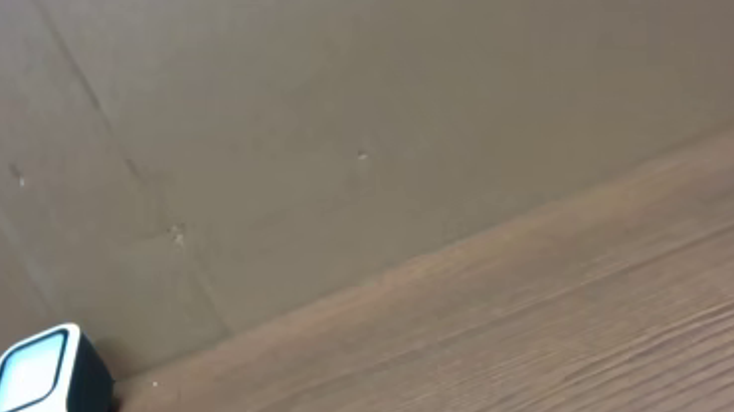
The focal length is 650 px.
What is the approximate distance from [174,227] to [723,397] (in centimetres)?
48.1

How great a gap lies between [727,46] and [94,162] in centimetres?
59.9

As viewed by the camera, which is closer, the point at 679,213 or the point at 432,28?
the point at 679,213

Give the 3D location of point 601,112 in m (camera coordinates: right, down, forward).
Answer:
(0.224, -0.088, 0.623)

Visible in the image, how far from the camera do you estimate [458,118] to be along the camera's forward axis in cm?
61.4

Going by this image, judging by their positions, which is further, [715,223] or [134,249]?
[134,249]

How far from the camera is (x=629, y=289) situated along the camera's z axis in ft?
1.492

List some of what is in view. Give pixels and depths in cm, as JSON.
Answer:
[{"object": "brown cardboard wall", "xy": [333, 84], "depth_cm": 59.6}, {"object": "scanner", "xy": [38, 401], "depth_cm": 52.7}]

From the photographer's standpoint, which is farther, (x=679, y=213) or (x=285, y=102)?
(x=285, y=102)

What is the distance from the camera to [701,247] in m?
0.467

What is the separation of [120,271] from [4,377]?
138mm

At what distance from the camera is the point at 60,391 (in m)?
0.529

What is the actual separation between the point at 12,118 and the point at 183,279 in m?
0.210

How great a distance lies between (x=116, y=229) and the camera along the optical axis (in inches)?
24.34

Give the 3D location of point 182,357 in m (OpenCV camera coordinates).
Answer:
(-0.191, 0.156, 0.656)

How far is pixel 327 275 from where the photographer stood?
2.128 feet

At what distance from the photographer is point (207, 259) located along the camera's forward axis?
2.081 feet

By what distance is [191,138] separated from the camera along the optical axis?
599 millimetres
